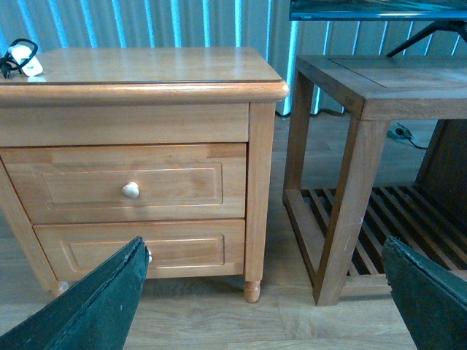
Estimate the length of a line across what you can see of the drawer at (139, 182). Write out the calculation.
Physical size ~ 36.8 cm
Endpoints: (15, 186), (245, 180)
Apparent size = sqrt((245 - 15)**2 + (186 - 180)**2) = 230 px
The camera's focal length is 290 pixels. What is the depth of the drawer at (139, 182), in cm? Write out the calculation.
Distance from the camera = focal length * physical size / apparent size = 290 * 36.8 / 230 = 46.4 cm
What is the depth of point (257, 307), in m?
0.653
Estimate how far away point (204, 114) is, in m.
0.411
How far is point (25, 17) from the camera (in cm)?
132.5
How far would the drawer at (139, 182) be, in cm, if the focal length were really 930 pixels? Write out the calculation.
Distance from the camera = focal length * physical size / apparent size = 930 * 36.8 / 230 = 148.8 cm
